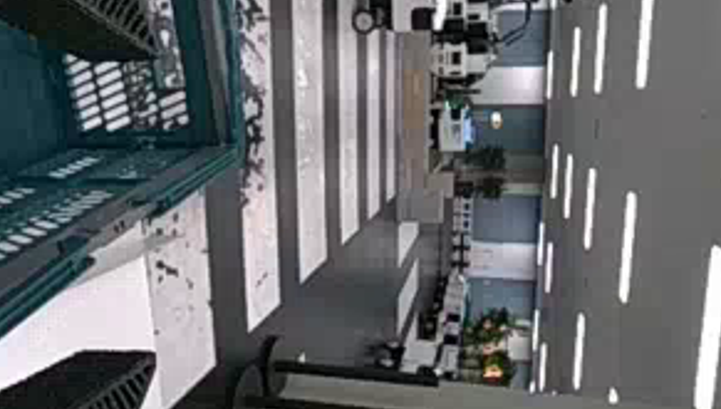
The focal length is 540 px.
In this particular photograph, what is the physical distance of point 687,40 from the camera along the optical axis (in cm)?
450.3

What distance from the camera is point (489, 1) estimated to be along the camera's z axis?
9462 millimetres

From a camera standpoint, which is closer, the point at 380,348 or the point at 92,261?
the point at 92,261

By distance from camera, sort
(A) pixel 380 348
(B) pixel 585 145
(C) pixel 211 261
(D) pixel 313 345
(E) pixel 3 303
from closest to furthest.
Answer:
(E) pixel 3 303, (C) pixel 211 261, (D) pixel 313 345, (A) pixel 380 348, (B) pixel 585 145

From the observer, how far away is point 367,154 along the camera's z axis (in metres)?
4.975

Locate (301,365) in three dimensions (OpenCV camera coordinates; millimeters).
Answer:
(-317, 856, 2846)

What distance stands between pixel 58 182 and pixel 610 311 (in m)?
7.189

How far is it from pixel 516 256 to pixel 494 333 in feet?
11.855

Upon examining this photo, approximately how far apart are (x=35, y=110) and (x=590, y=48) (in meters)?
9.320

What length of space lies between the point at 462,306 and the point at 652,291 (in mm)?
6111

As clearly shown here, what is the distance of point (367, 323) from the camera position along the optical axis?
529.3 centimetres

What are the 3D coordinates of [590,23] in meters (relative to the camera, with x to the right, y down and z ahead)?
(3.672, -2.892, 8.581)

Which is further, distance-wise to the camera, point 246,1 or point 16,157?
point 246,1

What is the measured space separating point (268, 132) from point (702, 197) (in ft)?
10.933

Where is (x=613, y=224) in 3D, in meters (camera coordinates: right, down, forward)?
(3.161, 0.249, 6.744)

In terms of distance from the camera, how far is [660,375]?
4.741 metres

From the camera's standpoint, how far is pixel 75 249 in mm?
258

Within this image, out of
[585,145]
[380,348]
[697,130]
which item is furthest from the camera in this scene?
[585,145]

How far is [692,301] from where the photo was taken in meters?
4.135

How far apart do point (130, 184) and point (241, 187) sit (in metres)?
2.136

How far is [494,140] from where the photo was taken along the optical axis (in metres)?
13.511

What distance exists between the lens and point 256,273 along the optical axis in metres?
2.649
